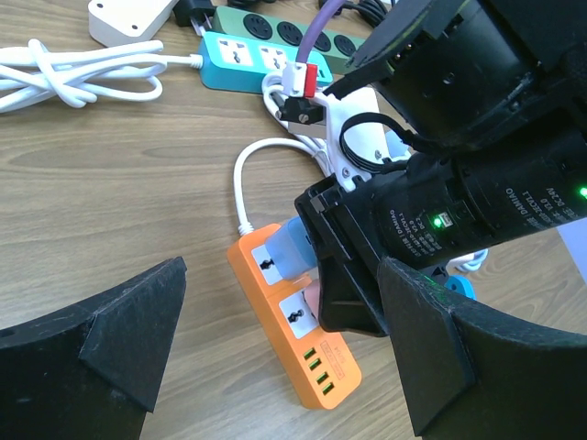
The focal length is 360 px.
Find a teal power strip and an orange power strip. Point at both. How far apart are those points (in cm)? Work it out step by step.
Teal power strip: pixel (237, 63), depth ≈ 37.3 cm
Orange power strip: pixel (316, 357), depth ≈ 29.3 cm
Offset across the image ≈ 28.8 cm
Depth offset = 37.3 - 29.3 = 8.0 cm
Distance = √(offset across the image² + depth offset²) = √(28.8² + 8.0²) = 29.9 cm
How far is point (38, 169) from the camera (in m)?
0.271
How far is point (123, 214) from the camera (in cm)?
29.0
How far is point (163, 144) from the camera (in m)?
0.331
